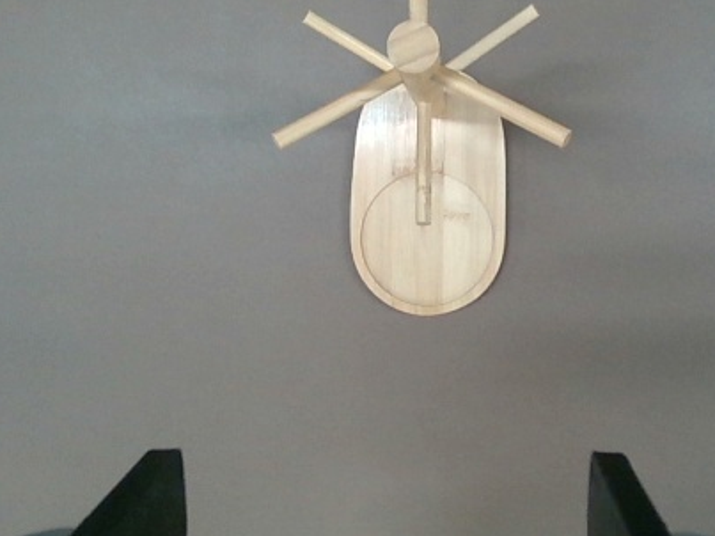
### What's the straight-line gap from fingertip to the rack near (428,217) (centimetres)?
44.9

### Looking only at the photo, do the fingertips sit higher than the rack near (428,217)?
no

